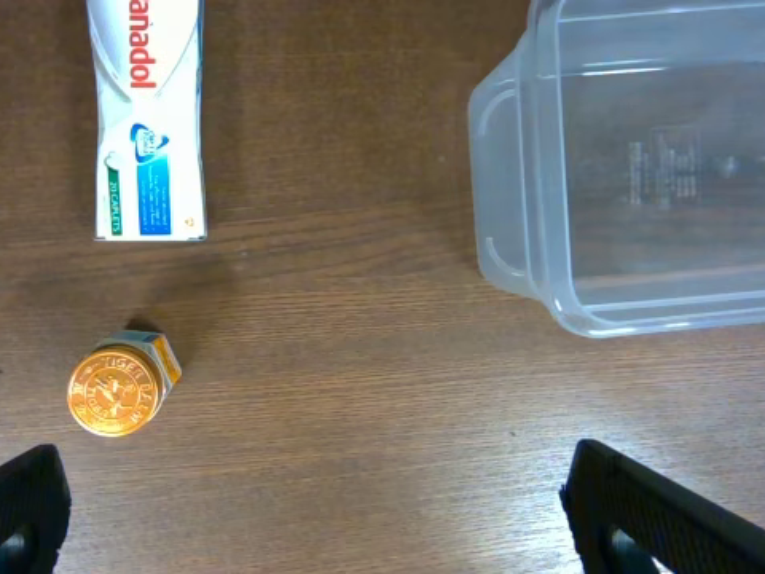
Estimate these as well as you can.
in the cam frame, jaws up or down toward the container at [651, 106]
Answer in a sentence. The gripper, to aim squarely at the container at [651, 106], must move in the image up.
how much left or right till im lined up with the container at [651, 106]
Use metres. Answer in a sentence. Compared with the fingertips, the container at [651, 106] sits off to the side by 0.183 metres right.
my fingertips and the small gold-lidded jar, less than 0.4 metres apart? yep
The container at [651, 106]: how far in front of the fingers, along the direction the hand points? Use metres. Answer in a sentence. Projected onto the approach axis, the distance from the fingertips to the container at [651, 106] comes to 0.231 metres.
